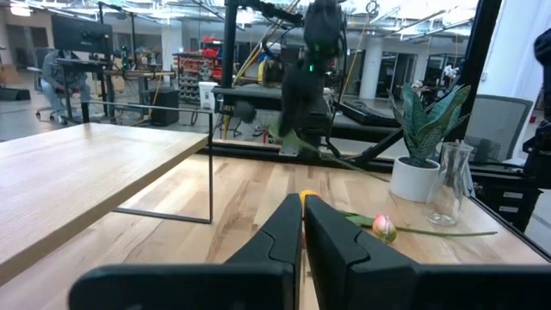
What is the distance between the camera and pixel <131, 275>? Roughly is fine. -> 35mm.
What is the distance between the camera and pixel <105, 133>? Roughly is fine. -> 392mm.
What is the distance between the camera and pixel <214, 34>? Roughly is fine. -> 4092mm.
What is the distance between the camera and pixel <318, 206>? Roughly is fine. -> 92mm.
What is the distance between the camera and pixel <35, 36>? Roughly is fine. -> 3841mm.
What is the distance between the camera and pixel <310, 220>? Roughly is fine. -> 88mm.
depth of pixel <254, 189>
Roughly is fine. -> Depth: 606mm.
How far is pixel <131, 275> from pixel <35, 36>? Roughly is fine. -> Just about 5350mm.
